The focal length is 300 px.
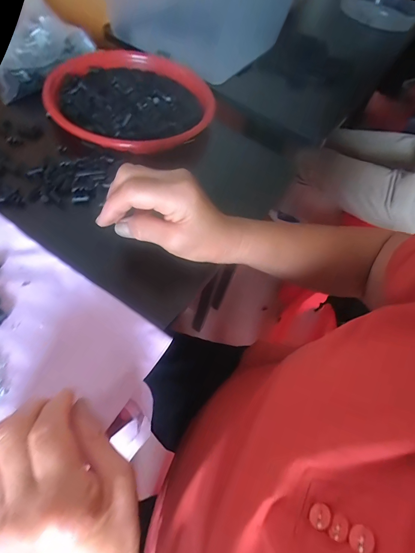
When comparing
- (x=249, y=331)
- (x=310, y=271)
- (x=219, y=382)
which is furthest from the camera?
(x=249, y=331)

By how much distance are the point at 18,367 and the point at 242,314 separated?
0.95m

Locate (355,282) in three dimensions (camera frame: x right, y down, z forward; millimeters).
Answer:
(181, 8, 369)

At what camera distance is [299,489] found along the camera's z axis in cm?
17.6

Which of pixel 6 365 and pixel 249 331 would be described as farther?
pixel 249 331

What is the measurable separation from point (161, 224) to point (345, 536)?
23.7 cm

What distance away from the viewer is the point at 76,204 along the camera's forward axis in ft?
1.19

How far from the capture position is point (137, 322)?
0.29 meters

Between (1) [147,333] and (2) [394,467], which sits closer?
(2) [394,467]

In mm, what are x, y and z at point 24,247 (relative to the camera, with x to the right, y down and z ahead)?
(-190, -30, 312)

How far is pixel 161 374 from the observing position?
0.47 m

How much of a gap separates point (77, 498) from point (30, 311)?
176mm

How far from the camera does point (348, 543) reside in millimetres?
150

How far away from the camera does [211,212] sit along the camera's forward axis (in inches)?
10.62

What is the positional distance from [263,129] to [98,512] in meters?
0.73

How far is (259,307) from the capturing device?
44.50 inches

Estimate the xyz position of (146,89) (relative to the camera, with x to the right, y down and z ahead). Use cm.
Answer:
(-8.9, -27.3, 44.1)

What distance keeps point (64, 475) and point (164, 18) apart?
672 millimetres

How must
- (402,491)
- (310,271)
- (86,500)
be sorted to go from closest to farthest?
1. (402,491)
2. (86,500)
3. (310,271)

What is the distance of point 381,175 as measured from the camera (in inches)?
32.23

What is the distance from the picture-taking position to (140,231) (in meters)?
0.27

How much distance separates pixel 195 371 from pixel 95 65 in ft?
1.65

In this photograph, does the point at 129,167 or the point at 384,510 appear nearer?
the point at 384,510
